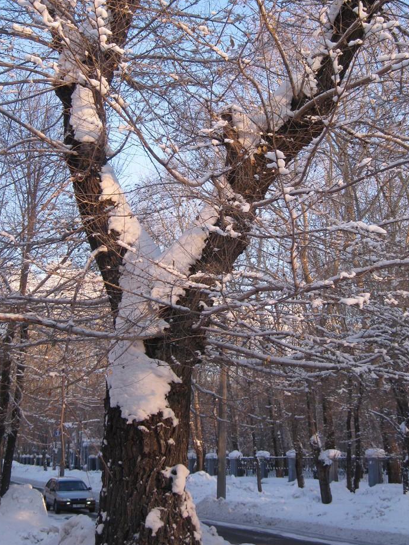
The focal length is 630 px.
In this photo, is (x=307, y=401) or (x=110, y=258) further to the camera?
(x=307, y=401)

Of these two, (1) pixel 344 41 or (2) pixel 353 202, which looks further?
(2) pixel 353 202

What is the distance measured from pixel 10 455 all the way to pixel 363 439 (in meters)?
18.8

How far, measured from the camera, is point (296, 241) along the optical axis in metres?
4.75

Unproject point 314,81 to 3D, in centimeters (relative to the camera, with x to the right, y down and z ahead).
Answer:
(94, -163, 529)

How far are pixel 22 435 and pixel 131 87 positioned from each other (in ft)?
61.7

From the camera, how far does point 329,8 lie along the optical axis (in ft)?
18.8

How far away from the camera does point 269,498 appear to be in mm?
26295

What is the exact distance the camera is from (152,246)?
19.5 feet

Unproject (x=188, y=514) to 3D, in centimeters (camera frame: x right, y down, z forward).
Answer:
(-13, 204, 550)

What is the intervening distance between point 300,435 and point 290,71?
4176 cm

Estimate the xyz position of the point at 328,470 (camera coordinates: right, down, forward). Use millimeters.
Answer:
(4474, 7130, 23169)

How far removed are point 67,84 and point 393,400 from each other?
49.8 feet

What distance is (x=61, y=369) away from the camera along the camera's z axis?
5810 millimetres

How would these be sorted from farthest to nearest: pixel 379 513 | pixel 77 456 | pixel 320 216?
pixel 77 456
pixel 379 513
pixel 320 216

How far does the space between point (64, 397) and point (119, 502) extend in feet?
3.25

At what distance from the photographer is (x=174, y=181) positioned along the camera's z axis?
556 cm

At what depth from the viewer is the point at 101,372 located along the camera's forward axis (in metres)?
6.29

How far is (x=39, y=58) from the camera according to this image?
557cm

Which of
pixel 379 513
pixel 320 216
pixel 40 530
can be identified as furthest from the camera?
pixel 379 513

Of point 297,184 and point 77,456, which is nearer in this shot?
point 297,184

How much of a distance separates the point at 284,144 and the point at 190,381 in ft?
7.77

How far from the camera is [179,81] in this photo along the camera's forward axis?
5.78 metres
